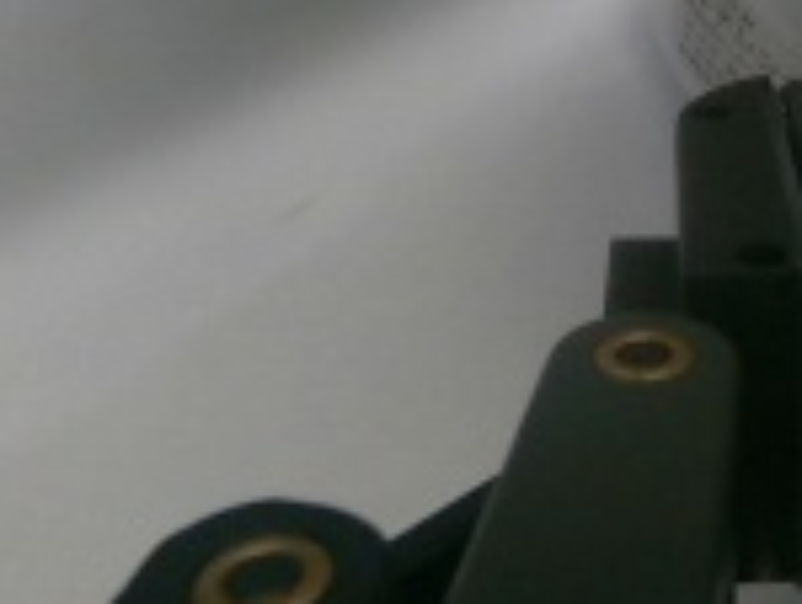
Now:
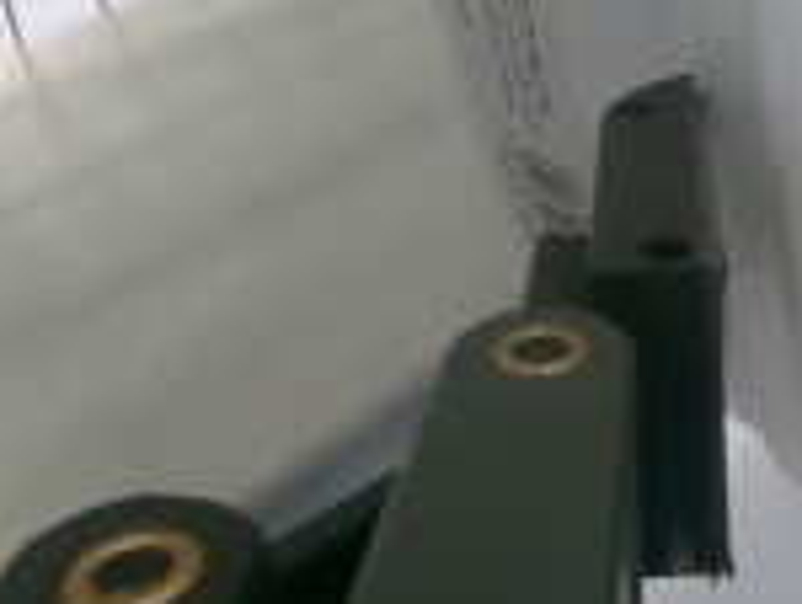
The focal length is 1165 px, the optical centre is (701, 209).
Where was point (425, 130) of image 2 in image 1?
out of view
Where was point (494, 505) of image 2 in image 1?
on the gripper
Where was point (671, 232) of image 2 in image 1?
on the gripper
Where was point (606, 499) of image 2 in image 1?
on the gripper
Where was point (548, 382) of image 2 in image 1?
on the gripper
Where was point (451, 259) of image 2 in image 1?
out of view
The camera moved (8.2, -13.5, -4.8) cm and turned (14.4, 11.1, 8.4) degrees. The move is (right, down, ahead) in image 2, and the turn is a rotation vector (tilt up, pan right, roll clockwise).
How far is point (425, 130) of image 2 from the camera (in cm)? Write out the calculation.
Same point in image 1: out of view, so can't triangulate
Estimated depth ≈ 32.8 cm
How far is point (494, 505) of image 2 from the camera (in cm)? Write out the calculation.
Same point in image 1: it moves with the camera, so can't triangulate
Estimated depth ≈ 5.9 cm
